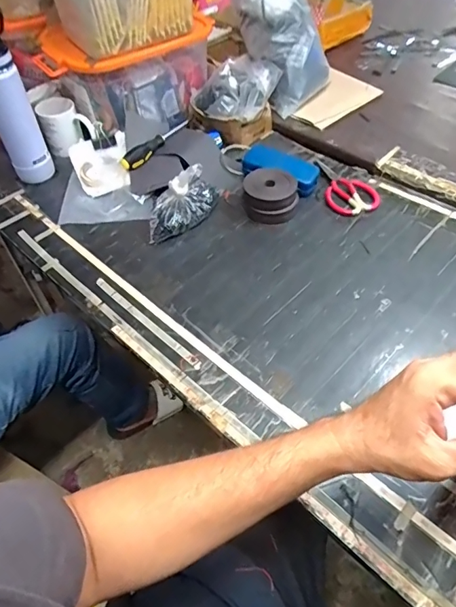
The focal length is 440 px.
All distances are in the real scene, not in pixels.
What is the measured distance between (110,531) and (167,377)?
0.269 meters

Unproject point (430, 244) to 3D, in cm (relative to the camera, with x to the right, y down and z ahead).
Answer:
(35.2, -10.3, 75.8)

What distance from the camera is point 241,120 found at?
35.44 inches

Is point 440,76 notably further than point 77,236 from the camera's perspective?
Yes

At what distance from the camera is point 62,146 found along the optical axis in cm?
91.6

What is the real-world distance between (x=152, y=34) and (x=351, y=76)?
496mm

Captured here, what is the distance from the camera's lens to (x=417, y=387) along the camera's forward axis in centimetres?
32.6

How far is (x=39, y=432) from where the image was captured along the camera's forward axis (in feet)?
4.138

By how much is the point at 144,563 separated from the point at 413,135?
950 millimetres

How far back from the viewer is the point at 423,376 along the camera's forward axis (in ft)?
1.081

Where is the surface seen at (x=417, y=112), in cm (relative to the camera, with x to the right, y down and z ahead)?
(43.2, -43.5, 99.4)

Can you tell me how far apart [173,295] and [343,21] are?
1000 mm

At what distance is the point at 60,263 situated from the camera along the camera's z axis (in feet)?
2.495

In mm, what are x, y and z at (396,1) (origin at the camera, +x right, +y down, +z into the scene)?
(530, -950, 1372)

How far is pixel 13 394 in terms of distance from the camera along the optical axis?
0.878 meters

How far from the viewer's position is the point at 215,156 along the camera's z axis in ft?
2.998

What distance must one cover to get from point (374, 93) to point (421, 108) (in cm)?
11.7

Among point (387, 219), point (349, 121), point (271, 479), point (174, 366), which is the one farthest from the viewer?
point (349, 121)

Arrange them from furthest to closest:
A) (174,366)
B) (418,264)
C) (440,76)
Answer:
(440,76)
(418,264)
(174,366)

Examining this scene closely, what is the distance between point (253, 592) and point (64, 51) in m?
1.031

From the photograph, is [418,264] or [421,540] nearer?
[421,540]

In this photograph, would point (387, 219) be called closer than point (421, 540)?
No

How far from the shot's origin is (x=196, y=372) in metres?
0.610
